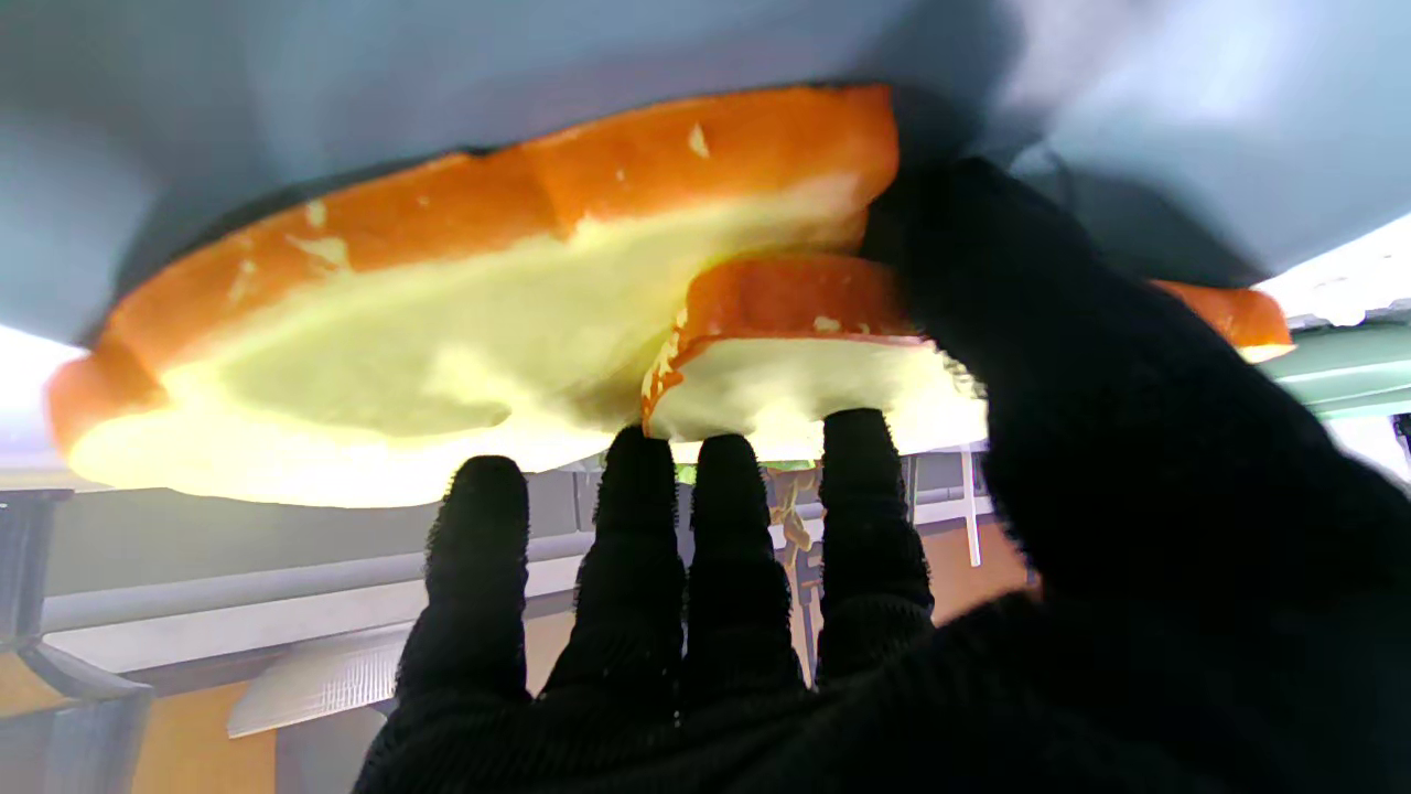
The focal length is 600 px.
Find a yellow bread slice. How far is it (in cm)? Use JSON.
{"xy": [428, 260], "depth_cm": 7.2}
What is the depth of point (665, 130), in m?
0.070
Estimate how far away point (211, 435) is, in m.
0.094
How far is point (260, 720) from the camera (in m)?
0.375
